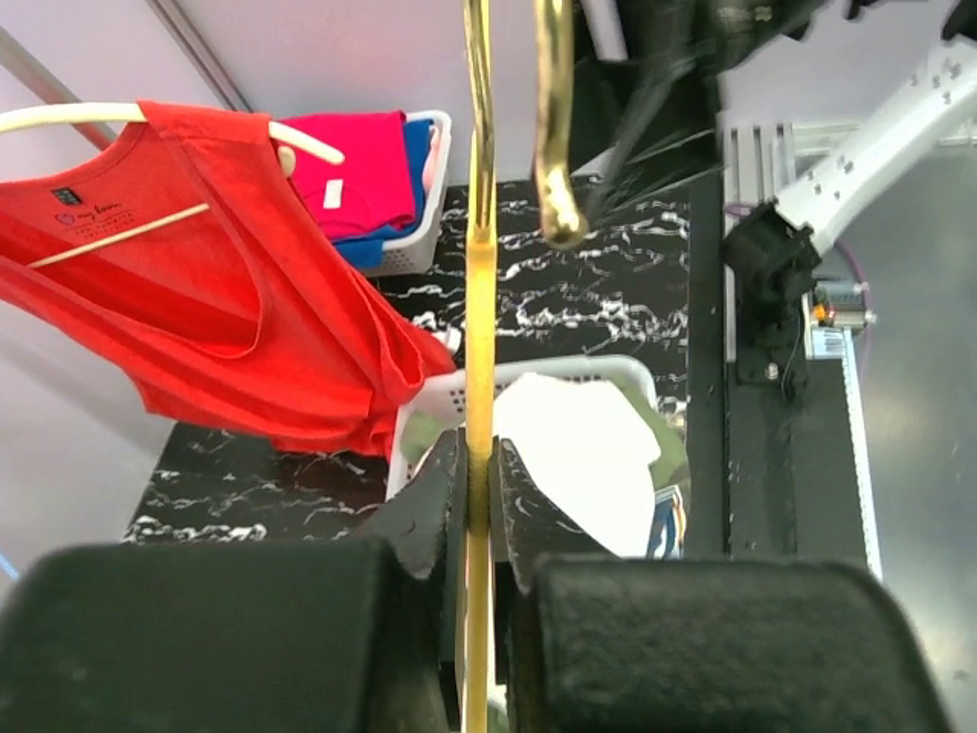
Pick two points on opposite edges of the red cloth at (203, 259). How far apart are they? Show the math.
True size ≈ 35.2 cm
Edge pixels: (81, 166), (396, 407)
Apparent size = √((396 - 81)² + (407 - 166)²) = 397 px
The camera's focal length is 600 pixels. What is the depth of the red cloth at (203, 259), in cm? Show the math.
Depth = focal length × true size / apparent size = 600 × 35.2 / 397 = 53.2 cm
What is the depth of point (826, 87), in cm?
77.0
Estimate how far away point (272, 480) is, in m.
0.760
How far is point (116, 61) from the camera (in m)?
0.757
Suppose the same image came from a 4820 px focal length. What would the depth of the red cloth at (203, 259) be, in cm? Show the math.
Depth = focal length × true size / apparent size = 4820 × 35.2 / 397 = 427.4 cm
